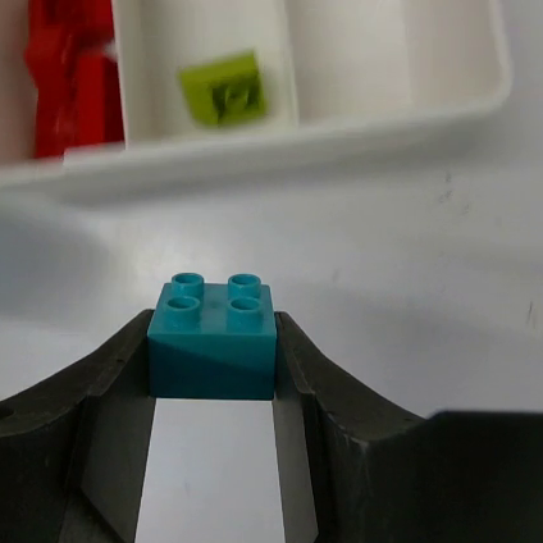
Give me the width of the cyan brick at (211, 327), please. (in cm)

3.1 cm.

